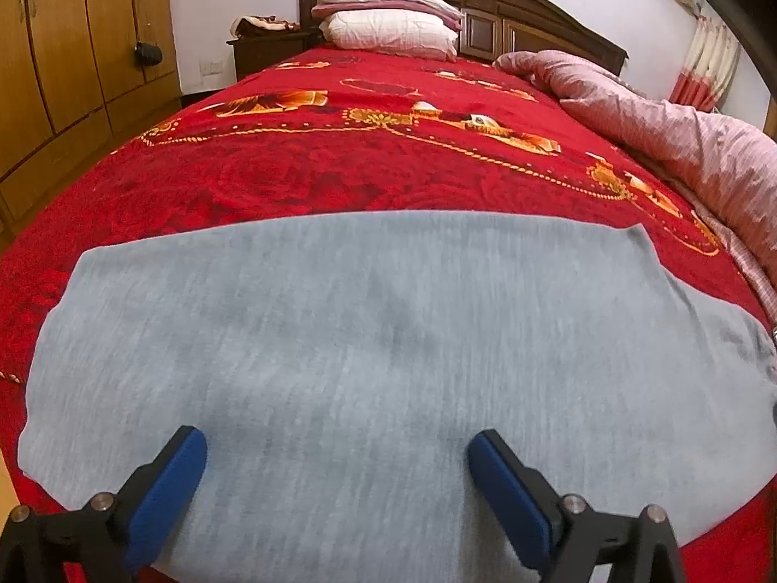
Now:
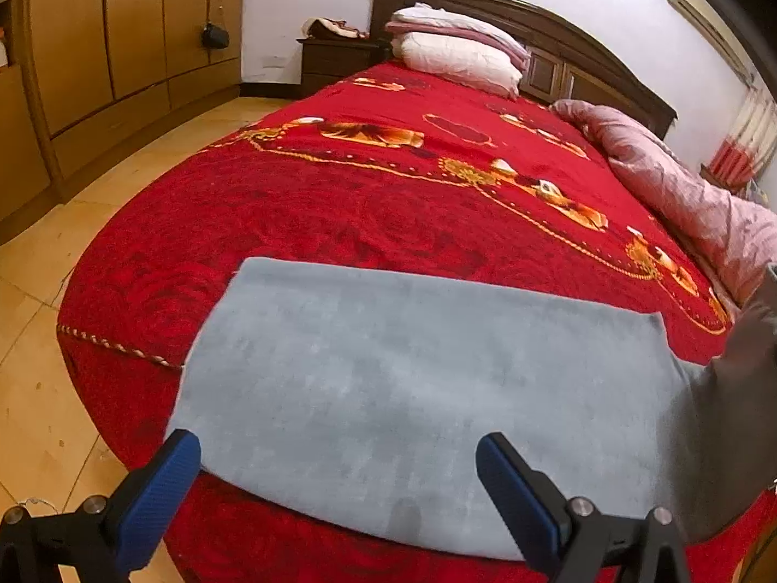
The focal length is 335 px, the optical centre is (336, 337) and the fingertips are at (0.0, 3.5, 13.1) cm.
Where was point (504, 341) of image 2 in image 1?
[396, 285]
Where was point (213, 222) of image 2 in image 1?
[81, 223]
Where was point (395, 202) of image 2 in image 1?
[273, 157]
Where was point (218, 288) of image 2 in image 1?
[62, 290]
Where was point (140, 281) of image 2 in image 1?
[11, 299]
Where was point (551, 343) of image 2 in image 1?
[478, 279]
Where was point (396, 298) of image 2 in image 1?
[235, 256]
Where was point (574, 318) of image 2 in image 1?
[514, 240]
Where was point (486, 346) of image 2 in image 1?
[365, 297]
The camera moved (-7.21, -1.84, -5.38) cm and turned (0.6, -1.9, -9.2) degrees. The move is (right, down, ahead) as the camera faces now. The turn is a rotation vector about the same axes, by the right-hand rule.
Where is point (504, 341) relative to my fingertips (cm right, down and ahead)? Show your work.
Same point in image 1: (396, 285)
Lens distortion: too large to triangulate
Estimated depth ≈ 19.0 cm
Right of the camera ≈ 10.5 cm
Down from the camera ≈ 0.3 cm
From the fingertips = (right, down, depth) − fingertips = (10.5, 0.3, 19.0) − (0.0, 3.5, 13.1) = (10.5, -3.2, 5.9) cm
Would the fingertips close on that exact spot? no
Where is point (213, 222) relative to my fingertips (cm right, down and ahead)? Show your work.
Same point in image 1: (81, 223)
Lens distortion: too large to triangulate
Estimated depth ≈ 25.1 cm
Right of the camera ≈ -10.1 cm
Down from the camera ≈ -9.5 cm
From the fingertips = (right, down, depth) − fingertips = (-10.1, -9.5, 25.1) − (0.0, 3.5, 13.1) = (-10.1, -13.0, 12.0) cm
Would the fingertips close on that exact spot? no
